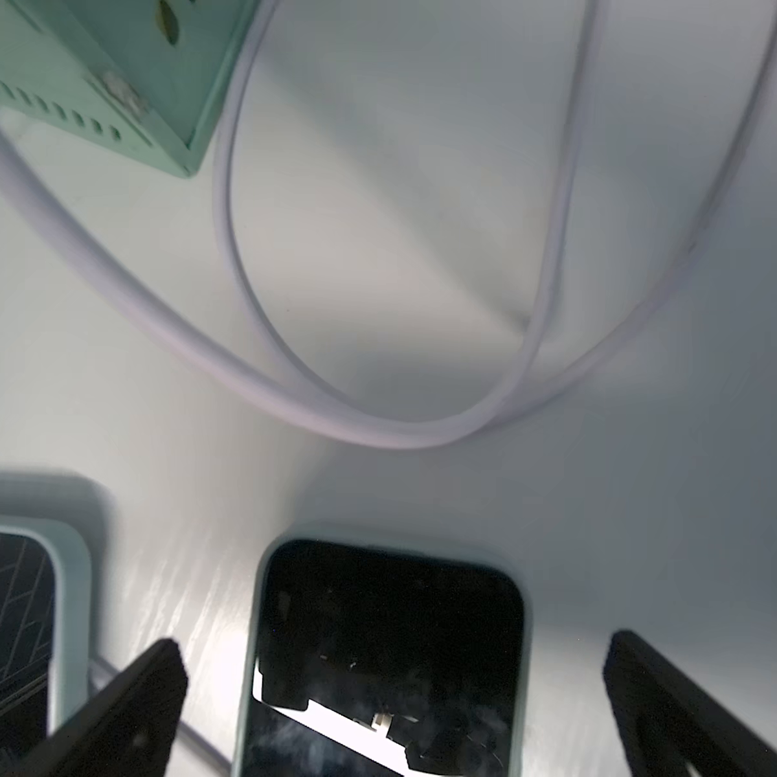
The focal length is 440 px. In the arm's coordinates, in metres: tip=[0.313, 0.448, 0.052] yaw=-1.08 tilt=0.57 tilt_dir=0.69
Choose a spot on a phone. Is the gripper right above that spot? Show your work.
Phone: pixel (384, 686)
Going straight down, the gripper lands at: (397, 606)
Offset right in the picture ~ -0.003 m
Offset up in the picture ~ -0.021 m
Picture right, in the arm's axes = (cos(yaw), sin(yaw)) = (cos(-1.08), sin(-1.08)) = (0.471, -0.882)
Picture up, in the arm's axes = (-sin(yaw), cos(yaw)) = (0.882, 0.471)
Move = offset right * picture right + offset up * picture up = -0.003 * (0.471, -0.882) + (-0.021) * (0.882, 0.471) = (-0.020, -0.007) m
Target = tip + move = (0.313, 0.448) + (-0.020, -0.007) = (0.293, 0.441) m
Distance to move = sqrt((-0.020)**2 + (-0.007)**2) = 0.021 m
Lined up (within 0.02 m)? 0.021 >= 0.02, so no
